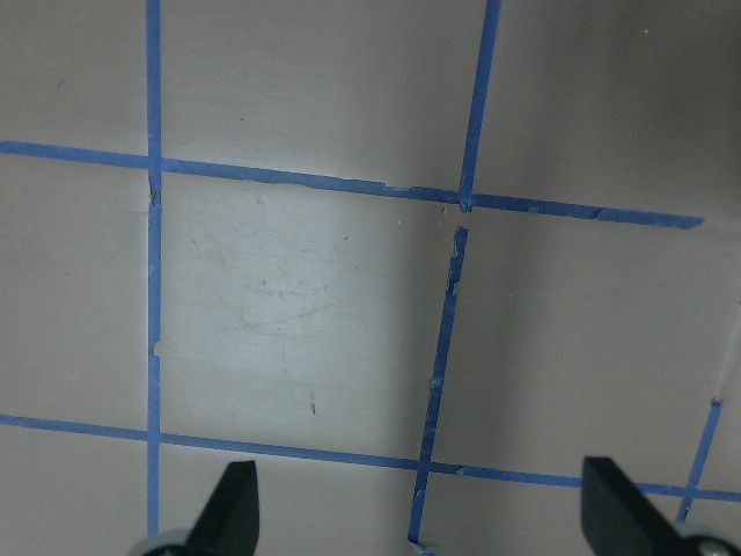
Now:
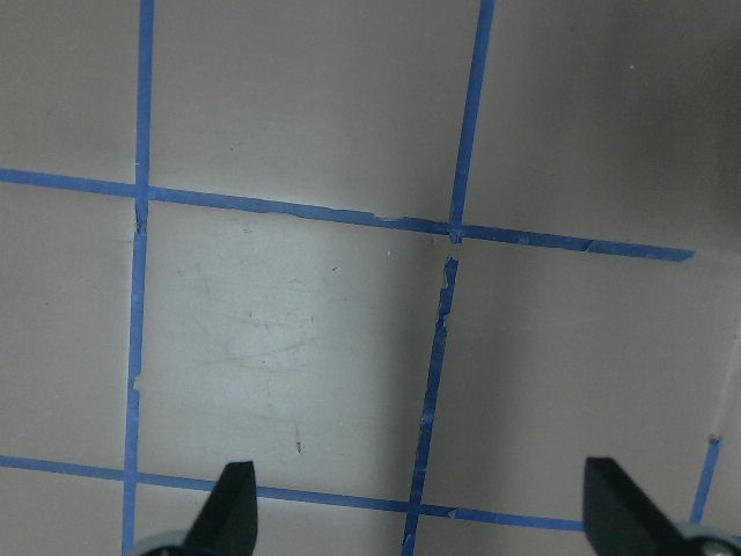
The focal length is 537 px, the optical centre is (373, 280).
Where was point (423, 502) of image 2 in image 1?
[432, 460]
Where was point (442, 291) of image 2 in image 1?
[452, 259]
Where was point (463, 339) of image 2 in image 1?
[472, 306]
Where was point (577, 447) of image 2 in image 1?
[582, 409]
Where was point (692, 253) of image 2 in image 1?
[702, 220]
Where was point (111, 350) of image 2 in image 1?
[131, 318]
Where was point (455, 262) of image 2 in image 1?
[465, 231]
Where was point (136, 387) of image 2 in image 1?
[156, 353]
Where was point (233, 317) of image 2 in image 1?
[247, 286]
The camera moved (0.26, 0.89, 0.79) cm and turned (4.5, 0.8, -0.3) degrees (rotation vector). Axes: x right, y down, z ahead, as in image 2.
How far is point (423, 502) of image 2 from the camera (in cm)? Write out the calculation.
In image 1: (432, 460)
Lens distortion: small
With the camera's turn undone = (432, 460) rotated by (-4.5, -0.8, 0.3) degrees = (425, 508)
Parallax in y = 508 - 502 = 6 px, too small to triangulate
Depth ≈ 45.8 cm
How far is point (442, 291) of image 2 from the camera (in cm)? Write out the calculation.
In image 1: (452, 259)
Lens distortion: small
With the camera's turn undone = (452, 259) rotated by (-4.5, -0.8, 0.3) degrees = (444, 302)
Parallax in y = 302 - 291 = 11 px
Pixels from centre = 302 - 280 = 22 px
Depth = (focal length * move down - pixels from centre * move ahead) / parallax = (537 * 0.89 - 22 * 0.79) / 11 = (477.93 - 17.38) / 11 = 460.55 / 11 = 41.9 cm
